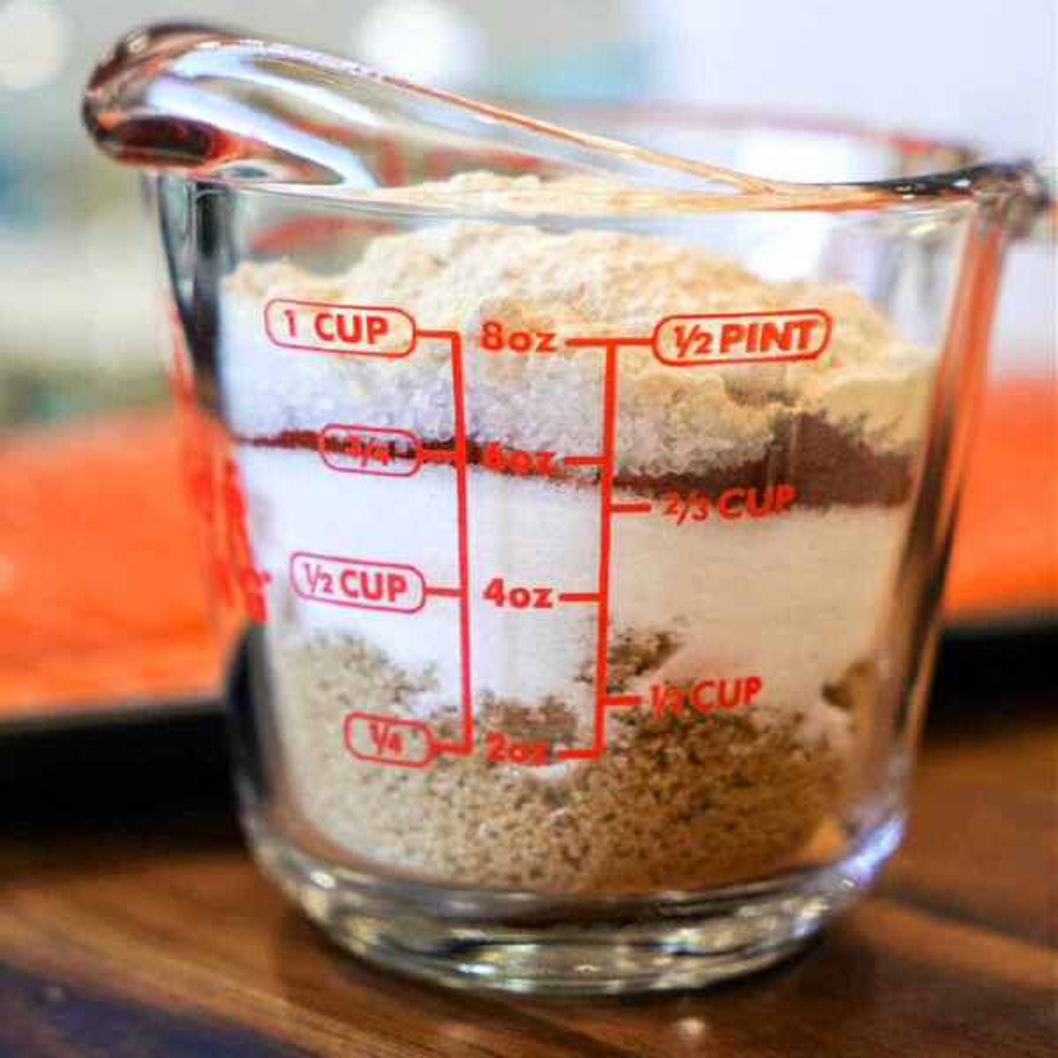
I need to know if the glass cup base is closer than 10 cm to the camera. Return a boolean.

false

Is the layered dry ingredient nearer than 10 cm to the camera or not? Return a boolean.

false

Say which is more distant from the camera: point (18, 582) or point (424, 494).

point (18, 582)

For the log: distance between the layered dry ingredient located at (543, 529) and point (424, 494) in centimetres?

1.3 cm

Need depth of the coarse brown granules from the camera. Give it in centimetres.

22.8 cm

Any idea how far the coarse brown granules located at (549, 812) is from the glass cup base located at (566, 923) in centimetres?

1.3 cm

